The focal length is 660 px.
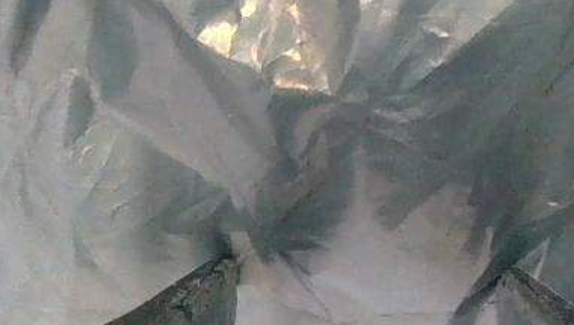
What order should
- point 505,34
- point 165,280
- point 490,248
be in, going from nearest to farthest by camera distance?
point 505,34 < point 490,248 < point 165,280

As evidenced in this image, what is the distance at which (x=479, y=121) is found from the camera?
128 millimetres

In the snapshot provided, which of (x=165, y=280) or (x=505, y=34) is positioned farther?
(x=165, y=280)

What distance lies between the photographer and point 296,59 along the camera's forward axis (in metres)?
0.13

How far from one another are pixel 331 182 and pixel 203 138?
0.03 meters

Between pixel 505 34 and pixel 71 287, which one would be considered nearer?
pixel 505 34

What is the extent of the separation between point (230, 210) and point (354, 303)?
0.04m

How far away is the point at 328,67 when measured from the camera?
0.13 metres

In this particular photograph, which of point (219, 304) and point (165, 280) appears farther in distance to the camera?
point (165, 280)

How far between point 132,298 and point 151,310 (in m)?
0.06

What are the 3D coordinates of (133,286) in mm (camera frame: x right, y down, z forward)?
(-37, 31, 166)

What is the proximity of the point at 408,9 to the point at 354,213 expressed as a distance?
4.6 centimetres

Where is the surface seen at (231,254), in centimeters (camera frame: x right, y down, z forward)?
(-1.3, 2.2, 15.7)

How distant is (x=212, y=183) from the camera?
5.83 inches

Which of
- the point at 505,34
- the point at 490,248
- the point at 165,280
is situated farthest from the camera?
the point at 165,280

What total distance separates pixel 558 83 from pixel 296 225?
0.209 ft

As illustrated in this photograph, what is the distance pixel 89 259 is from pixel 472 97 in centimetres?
9.8

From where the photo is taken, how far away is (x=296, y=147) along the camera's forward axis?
0.14 metres

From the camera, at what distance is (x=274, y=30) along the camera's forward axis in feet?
0.42

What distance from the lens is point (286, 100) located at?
0.13m

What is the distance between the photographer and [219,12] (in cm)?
13.0

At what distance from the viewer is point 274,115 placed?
0.446ft

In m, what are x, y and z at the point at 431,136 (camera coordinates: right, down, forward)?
(0.030, -0.005, 0.131)
